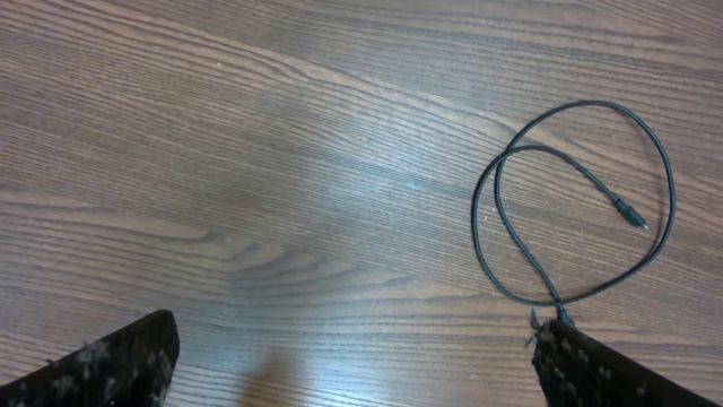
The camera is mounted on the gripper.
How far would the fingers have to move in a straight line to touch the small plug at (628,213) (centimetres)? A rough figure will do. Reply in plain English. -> I'd put it at 37 centimetres.
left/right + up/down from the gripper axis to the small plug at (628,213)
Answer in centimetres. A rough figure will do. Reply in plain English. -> You'd move 26 centimetres right and 9 centimetres down.
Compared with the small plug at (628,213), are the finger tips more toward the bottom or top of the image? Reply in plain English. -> The finger tips are nearer the bottom of the image than the small plug at (628,213).
